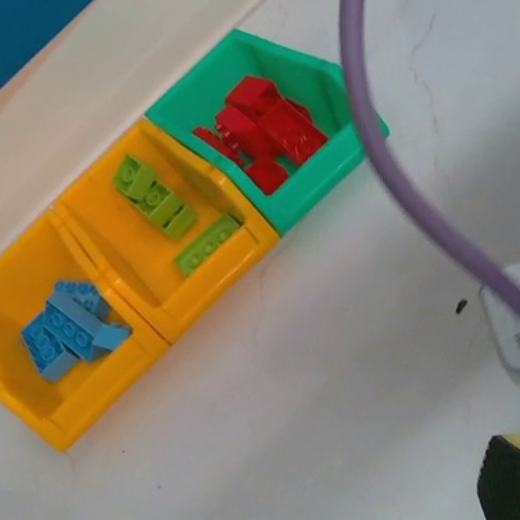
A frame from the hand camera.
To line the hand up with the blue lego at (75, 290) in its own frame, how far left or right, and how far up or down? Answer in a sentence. In the gripper frame, pointing the fingers straight at the blue lego at (75, 290) calls for a shift of 11.9 cm left and 17.4 cm down.
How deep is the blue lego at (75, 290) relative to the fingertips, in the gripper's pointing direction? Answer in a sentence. Depth-wise, along the approach, the blue lego at (75, 290) lies in front of the fingers by 37.9 cm.
